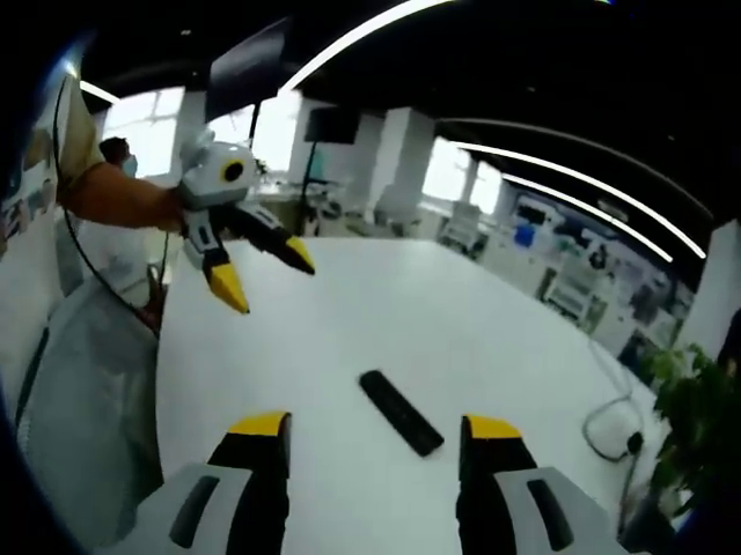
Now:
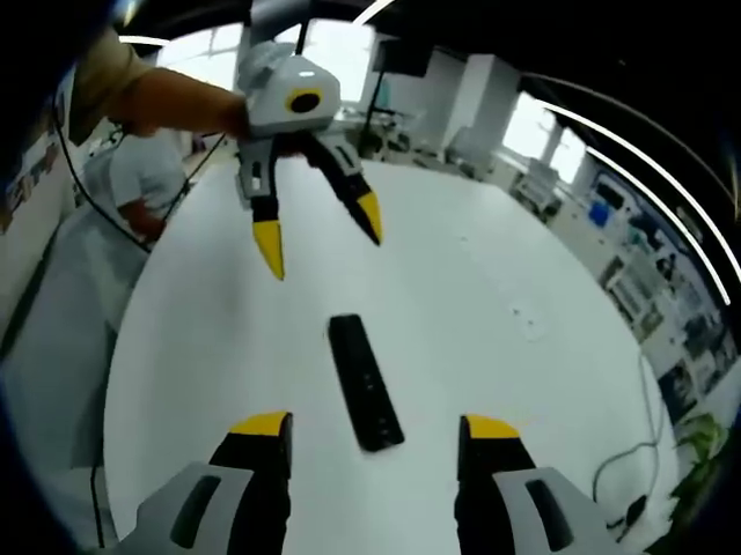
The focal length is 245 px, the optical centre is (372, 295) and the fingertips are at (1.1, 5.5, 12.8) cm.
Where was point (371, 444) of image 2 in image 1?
[420, 449]
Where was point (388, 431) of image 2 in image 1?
[425, 438]
